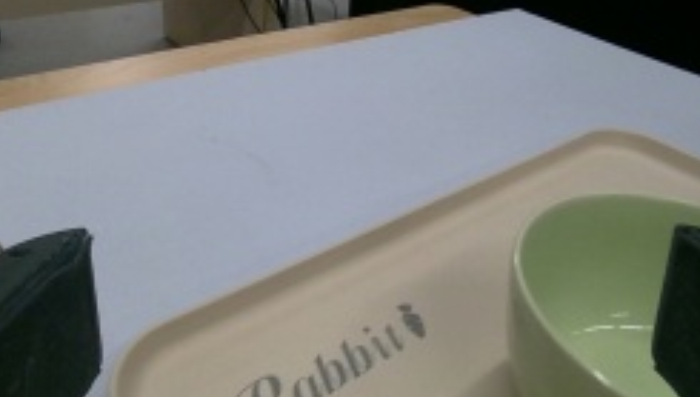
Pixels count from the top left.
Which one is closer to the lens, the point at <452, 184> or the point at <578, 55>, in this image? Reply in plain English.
Pretty sure it's the point at <452, 184>.
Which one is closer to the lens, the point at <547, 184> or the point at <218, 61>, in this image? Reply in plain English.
Pretty sure it's the point at <547, 184>.
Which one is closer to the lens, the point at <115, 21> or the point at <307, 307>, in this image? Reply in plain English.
Pretty sure it's the point at <307, 307>.
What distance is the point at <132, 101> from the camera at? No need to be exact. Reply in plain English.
403 mm from the camera.
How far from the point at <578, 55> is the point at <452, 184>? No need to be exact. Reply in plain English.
I'd say 292 mm.
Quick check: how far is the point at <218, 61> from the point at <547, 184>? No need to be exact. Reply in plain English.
Around 290 mm, point to point.
